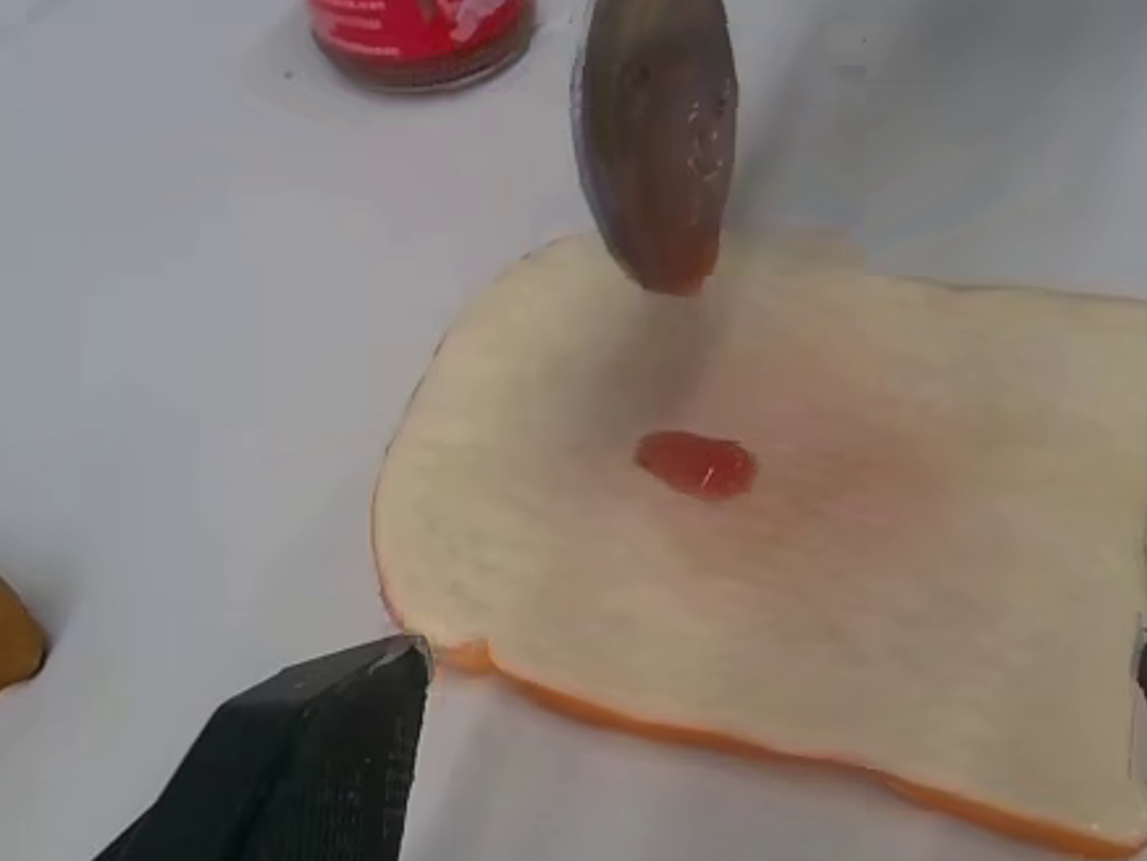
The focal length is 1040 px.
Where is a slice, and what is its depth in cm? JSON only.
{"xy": [912, 610], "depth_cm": 17.2}
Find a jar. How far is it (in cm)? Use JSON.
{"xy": [410, 17], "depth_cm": 24.2}
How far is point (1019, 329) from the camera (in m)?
0.199
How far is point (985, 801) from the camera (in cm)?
15.3
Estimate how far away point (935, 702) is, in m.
0.163
